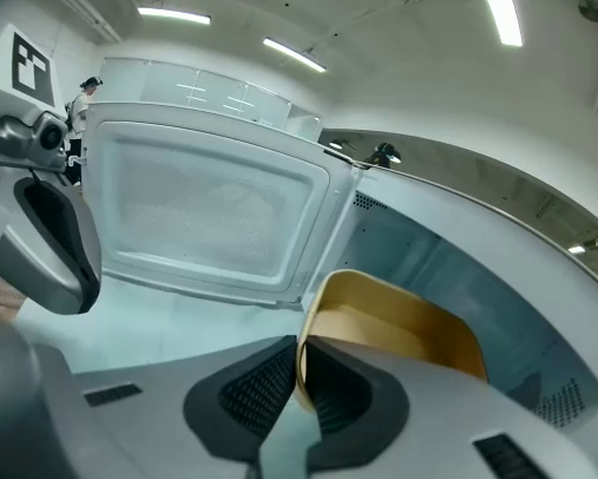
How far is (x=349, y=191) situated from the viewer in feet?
0.702

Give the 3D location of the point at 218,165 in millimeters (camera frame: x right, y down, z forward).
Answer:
(-90, -83, 182)

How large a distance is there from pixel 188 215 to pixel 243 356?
193 millimetres

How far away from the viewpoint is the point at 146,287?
226 mm

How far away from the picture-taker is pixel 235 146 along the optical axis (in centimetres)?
17.0

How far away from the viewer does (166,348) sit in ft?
0.548

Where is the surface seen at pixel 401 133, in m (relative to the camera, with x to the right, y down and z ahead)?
(1.799, -1.878, 2.613)

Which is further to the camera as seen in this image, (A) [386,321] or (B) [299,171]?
(B) [299,171]

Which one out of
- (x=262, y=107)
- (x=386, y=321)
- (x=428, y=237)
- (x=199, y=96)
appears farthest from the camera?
(x=262, y=107)

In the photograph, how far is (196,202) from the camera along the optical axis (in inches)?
7.79

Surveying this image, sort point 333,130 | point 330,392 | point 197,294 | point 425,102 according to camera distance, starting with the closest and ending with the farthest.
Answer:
1. point 330,392
2. point 197,294
3. point 425,102
4. point 333,130

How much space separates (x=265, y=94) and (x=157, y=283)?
462.0 cm

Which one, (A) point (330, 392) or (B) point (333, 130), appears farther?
(B) point (333, 130)

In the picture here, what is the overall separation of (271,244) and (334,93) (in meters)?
5.296

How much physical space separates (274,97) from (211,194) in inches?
181.39

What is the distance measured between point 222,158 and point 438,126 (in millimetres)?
3346

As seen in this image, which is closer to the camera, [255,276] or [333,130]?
[255,276]

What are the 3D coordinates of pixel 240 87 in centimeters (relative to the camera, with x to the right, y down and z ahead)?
(-127.8, -329.1, 308.0)

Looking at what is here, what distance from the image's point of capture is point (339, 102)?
389.0 centimetres

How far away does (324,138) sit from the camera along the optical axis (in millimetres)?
4862

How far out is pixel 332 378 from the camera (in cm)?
7.4

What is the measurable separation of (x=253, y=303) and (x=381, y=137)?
13.738 ft

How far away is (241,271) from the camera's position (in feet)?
0.848
